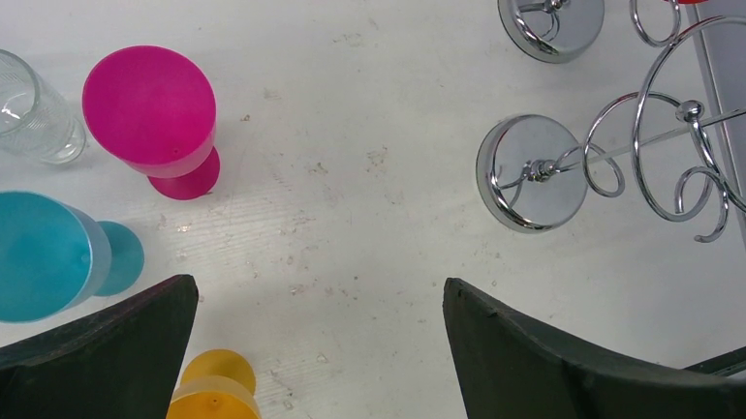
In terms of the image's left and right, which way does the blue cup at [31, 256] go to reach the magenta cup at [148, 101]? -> right
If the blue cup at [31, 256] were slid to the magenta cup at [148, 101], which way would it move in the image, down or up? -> up
